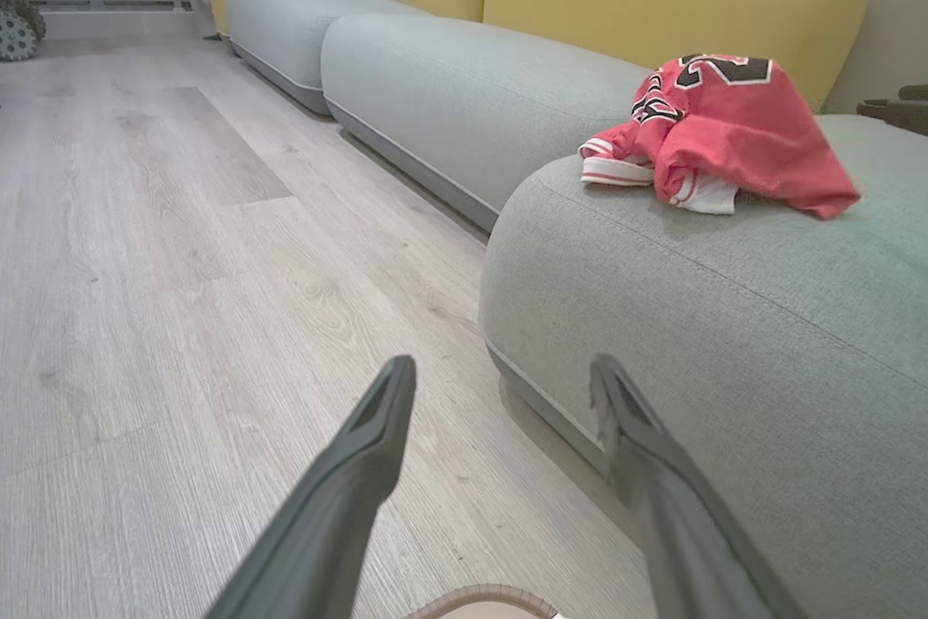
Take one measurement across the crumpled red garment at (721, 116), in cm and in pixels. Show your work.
Real span ~ 14.1 cm
Opposite edges: (717, 215), (724, 55)
Apparent span = sqrt((724 - 717)**2 + (215 - 55)**2) = 160 px
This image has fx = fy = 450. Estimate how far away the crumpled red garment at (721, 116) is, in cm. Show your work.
Depth = focal length * real span / apparent span = 450 * 14.1 / 160 = 39.7 cm
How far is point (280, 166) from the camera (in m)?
1.277
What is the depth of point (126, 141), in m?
1.303
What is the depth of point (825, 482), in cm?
31.8
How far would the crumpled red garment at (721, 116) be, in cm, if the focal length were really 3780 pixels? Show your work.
Depth = focal length * real span / apparent span = 3780 * 14.1 / 160 = 333.1 cm
